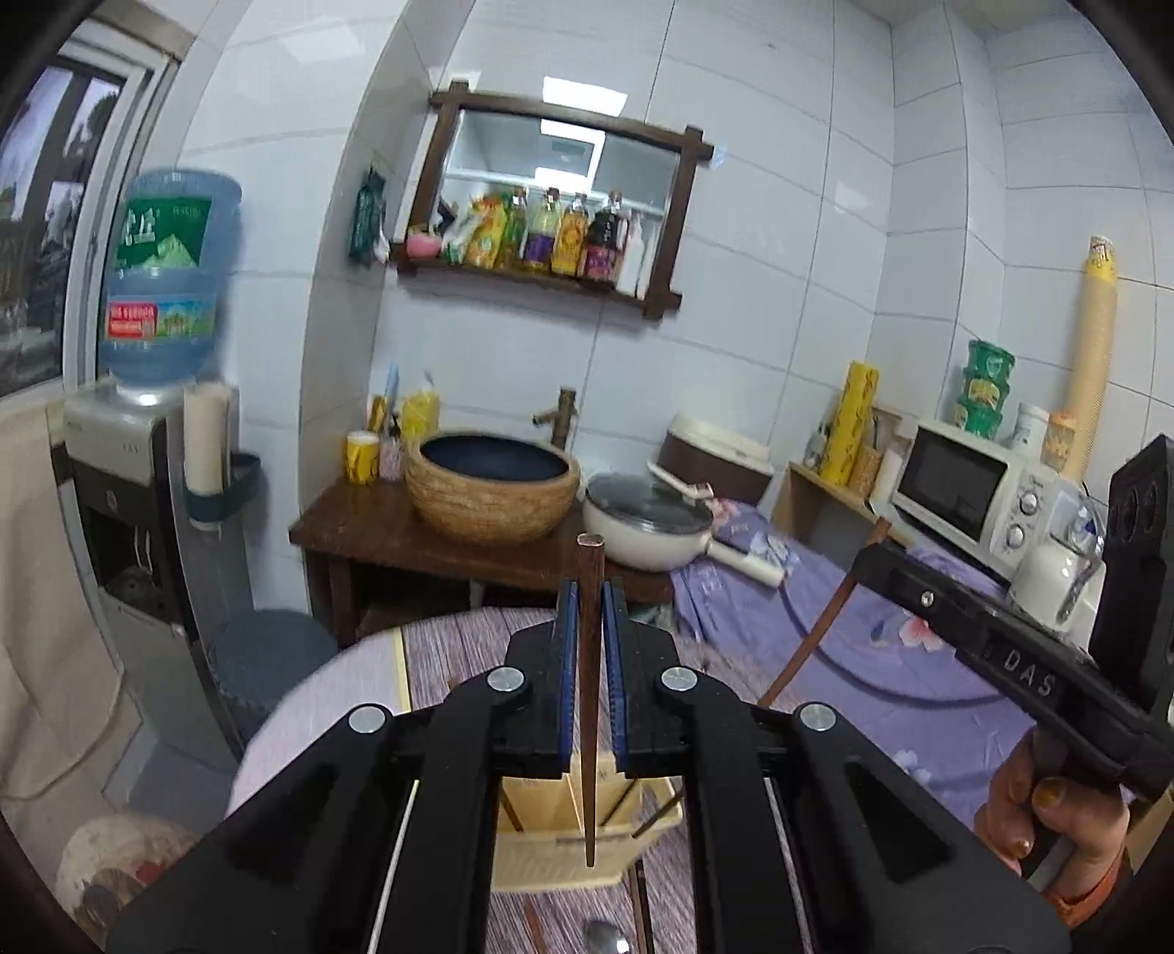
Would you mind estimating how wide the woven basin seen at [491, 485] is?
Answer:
~361mm.
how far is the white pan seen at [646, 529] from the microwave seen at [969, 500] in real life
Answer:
~775mm.
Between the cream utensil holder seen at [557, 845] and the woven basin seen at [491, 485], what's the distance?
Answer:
~653mm.
